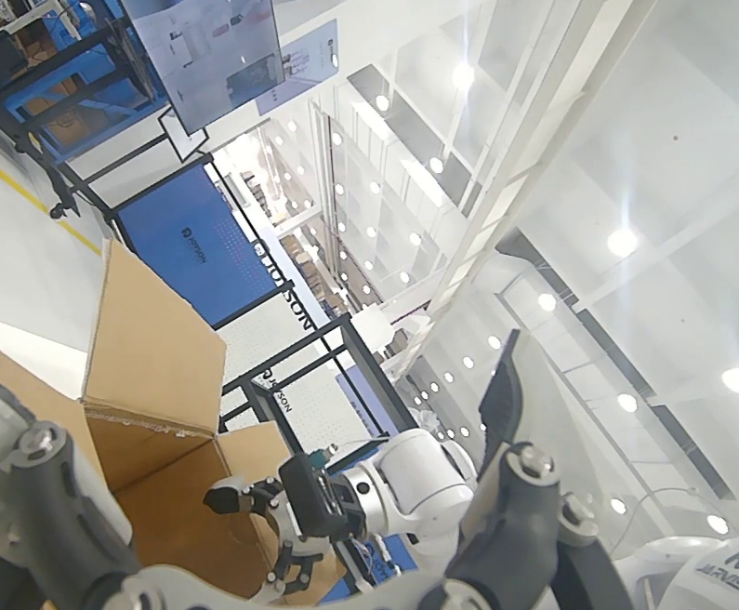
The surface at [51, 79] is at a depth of 229.2 centimeters.
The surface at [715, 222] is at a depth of 444.3 centimeters.
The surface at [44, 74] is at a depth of 218.7 centimeters.
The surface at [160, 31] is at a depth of 226.8 centimeters.
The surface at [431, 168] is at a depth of 620.1 centimeters.
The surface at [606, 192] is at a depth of 519.3 centimeters.
